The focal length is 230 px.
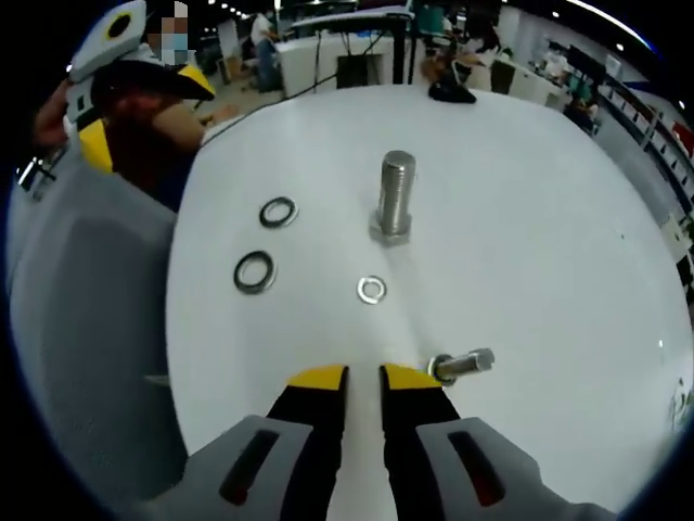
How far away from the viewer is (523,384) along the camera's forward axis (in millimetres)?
110

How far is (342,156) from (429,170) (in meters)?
0.094

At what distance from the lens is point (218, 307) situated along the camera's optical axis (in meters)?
0.148

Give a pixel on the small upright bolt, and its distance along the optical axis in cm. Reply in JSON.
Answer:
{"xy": [460, 366], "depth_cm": 8.5}

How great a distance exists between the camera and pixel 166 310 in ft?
0.483

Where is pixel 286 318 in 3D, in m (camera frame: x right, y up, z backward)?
(-0.044, -0.035, -0.144)

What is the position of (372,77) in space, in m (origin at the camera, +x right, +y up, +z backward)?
(0.162, 1.694, -1.566)

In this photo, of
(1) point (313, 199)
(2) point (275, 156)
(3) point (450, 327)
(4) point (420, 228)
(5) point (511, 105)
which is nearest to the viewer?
(3) point (450, 327)

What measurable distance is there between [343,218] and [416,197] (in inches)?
2.73

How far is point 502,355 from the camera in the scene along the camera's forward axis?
0.123 meters

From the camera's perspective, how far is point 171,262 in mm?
171

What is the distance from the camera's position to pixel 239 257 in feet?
0.555

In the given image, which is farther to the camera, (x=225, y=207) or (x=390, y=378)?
(x=225, y=207)

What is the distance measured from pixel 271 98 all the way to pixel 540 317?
3479 millimetres

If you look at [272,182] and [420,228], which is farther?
[272,182]

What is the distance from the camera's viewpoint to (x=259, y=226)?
0.184m

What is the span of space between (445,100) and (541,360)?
1.411 feet

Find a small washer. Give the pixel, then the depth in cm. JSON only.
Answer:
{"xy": [372, 289], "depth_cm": 15.2}

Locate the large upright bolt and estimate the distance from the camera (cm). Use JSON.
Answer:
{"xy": [395, 197], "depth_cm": 13.5}

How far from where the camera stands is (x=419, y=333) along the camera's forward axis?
135 millimetres
